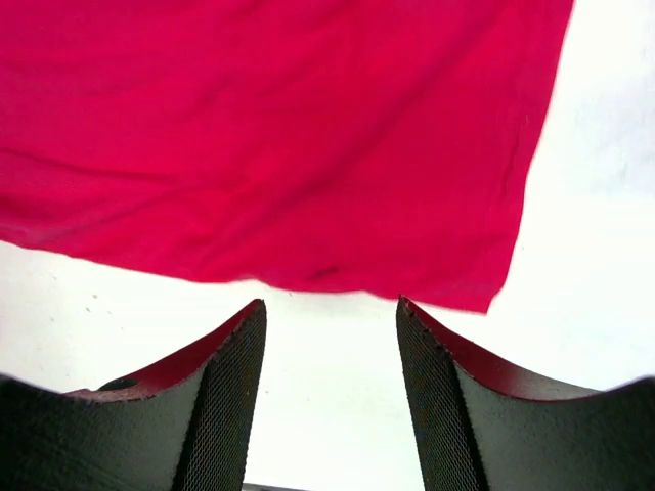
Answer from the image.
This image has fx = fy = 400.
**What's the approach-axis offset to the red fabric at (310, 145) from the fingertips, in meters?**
0.115 meters

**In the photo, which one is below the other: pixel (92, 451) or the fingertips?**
pixel (92, 451)

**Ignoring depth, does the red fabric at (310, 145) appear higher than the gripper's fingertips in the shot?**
yes

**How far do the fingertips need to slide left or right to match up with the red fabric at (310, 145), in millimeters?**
left: 13 millimeters

